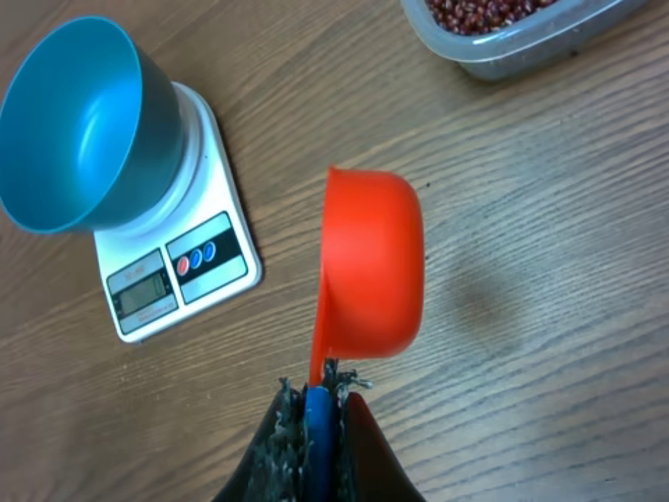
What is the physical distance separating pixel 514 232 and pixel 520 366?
0.083 meters

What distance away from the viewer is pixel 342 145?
0.349m

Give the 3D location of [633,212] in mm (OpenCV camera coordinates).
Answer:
(174, -22, 262)

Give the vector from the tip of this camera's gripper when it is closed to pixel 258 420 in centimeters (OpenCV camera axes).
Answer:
(-5.7, 9.4, 24.8)

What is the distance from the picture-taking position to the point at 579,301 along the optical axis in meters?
0.266

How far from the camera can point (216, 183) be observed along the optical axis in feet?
1.202

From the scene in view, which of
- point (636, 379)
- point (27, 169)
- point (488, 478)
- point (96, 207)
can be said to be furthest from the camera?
point (27, 169)

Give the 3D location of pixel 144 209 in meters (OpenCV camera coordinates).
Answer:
(-0.149, -0.032, 0.354)

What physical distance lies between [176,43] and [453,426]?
16.65 inches

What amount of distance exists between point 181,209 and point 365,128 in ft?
0.537

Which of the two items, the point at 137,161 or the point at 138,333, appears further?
the point at 138,333

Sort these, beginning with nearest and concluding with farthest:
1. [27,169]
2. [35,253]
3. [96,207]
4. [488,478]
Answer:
[488,478] < [96,207] < [27,169] < [35,253]

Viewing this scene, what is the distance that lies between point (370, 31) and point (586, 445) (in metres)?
0.321

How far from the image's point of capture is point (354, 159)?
34.3 centimetres

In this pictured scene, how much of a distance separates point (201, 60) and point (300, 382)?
1.016ft

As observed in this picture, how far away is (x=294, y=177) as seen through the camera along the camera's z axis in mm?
362

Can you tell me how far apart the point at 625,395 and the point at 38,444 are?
50.1 centimetres

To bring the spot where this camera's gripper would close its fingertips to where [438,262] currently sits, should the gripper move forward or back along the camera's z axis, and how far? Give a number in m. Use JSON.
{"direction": "forward", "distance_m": 0.210}

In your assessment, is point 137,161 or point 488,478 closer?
point 488,478

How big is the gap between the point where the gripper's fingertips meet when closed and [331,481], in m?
0.025

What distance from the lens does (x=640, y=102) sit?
0.268m

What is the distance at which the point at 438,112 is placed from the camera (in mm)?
321

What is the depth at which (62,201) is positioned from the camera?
386 mm

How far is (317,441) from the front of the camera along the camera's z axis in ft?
0.236

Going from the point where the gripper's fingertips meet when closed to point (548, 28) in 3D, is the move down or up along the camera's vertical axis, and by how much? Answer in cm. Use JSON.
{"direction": "up", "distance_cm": 15.0}

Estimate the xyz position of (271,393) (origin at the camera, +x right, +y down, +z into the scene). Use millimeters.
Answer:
(-48, 108, 342)

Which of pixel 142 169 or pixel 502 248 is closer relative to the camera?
pixel 502 248
